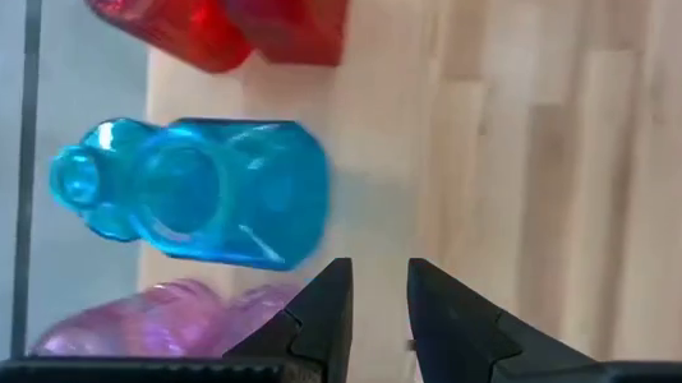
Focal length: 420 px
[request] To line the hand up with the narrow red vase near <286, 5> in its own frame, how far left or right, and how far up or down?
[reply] left by 4.1 cm, up by 7.9 cm
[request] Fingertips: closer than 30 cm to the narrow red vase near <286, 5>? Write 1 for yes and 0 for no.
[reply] 1
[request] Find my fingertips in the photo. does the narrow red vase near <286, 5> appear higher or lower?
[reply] higher
